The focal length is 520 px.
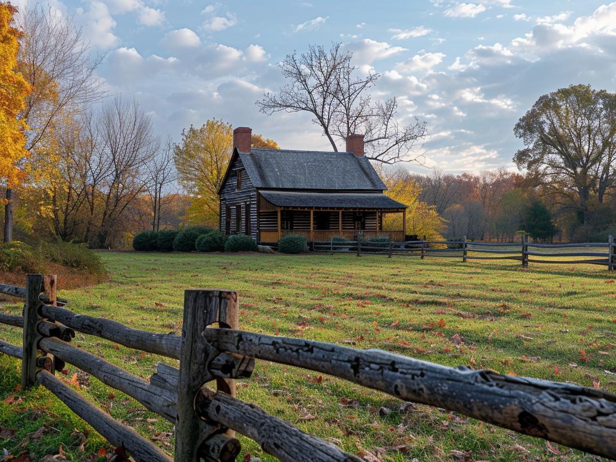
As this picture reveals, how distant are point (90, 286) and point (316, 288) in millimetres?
6381

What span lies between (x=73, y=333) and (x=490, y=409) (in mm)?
4800

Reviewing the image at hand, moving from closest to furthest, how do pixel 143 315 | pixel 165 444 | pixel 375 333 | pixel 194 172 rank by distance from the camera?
pixel 165 444 < pixel 375 333 < pixel 143 315 < pixel 194 172

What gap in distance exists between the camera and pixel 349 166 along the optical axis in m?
39.8

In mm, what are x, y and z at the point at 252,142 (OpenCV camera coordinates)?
(-6320, -10123, 60085)

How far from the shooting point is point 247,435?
3062 mm

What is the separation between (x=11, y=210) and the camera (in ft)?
91.8

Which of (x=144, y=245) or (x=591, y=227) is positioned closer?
(x=144, y=245)

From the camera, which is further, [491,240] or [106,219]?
[491,240]

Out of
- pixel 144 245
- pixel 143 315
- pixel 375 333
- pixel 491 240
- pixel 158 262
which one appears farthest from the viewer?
pixel 491 240

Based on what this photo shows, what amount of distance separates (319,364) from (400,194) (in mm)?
39859

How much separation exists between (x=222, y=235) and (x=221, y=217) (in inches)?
355

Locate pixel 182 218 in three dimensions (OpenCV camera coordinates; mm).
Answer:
(-13304, -1349, 55563)

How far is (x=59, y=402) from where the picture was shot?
5423 mm

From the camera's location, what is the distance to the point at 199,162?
46120mm

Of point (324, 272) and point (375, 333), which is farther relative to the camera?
point (324, 272)

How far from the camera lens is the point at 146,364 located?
6.80 m

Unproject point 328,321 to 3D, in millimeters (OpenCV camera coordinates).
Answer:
(371, 1649, 9501)

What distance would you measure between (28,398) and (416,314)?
6.72 m

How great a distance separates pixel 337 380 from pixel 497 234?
214 ft

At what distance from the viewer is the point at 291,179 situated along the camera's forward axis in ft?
122

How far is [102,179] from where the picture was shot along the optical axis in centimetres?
4178

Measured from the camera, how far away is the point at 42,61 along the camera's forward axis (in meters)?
27.9
